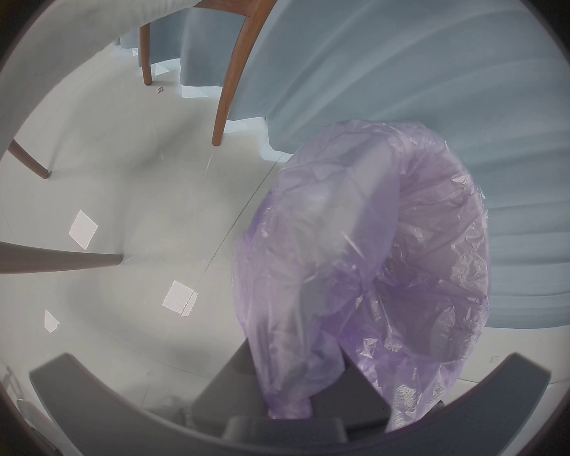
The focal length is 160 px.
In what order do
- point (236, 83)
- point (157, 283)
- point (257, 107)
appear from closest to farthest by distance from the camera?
1. point (236, 83)
2. point (157, 283)
3. point (257, 107)

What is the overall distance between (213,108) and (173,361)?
0.815m

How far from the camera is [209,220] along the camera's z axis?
442mm

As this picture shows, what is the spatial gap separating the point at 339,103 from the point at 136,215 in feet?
1.890

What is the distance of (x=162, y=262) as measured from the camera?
365 millimetres

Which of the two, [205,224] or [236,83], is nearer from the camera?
[236,83]

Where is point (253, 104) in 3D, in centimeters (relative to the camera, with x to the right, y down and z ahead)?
(-9.7, -37.5, 41.6)

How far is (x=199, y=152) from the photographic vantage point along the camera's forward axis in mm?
435

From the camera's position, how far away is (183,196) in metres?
0.409

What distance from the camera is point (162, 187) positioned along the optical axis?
379 millimetres

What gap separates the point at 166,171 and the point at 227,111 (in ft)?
0.779

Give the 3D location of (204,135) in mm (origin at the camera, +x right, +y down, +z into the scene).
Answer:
(-257, -292, 442)

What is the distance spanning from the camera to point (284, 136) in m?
0.473

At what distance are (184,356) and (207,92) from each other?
86.1 cm

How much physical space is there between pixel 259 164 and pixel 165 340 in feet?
2.051

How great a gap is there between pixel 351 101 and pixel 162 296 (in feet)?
2.216

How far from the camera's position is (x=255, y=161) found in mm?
534

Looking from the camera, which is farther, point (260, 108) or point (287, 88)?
point (260, 108)

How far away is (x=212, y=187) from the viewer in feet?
1.488

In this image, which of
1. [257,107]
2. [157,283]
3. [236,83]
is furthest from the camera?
[257,107]

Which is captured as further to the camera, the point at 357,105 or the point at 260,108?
the point at 260,108

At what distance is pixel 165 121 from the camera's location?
1.240 feet

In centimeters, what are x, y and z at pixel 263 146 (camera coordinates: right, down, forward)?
(-7.8, -29.8, 55.5)
